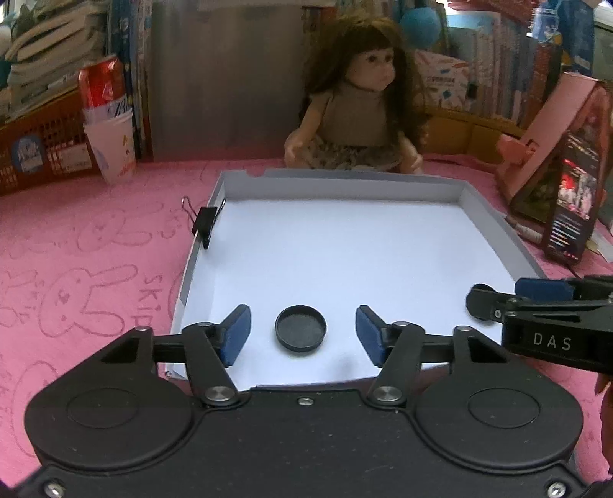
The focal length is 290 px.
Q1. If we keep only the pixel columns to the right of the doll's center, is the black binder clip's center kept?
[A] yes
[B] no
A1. B

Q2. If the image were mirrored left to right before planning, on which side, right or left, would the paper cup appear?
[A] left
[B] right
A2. B

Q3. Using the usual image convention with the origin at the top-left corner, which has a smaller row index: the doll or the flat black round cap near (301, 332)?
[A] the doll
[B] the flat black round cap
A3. A

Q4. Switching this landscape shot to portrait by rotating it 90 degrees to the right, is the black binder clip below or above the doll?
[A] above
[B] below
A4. A

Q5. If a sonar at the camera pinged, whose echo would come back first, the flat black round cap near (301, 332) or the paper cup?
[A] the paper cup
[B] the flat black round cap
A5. B

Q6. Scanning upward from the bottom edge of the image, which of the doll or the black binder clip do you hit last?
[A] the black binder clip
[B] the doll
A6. B

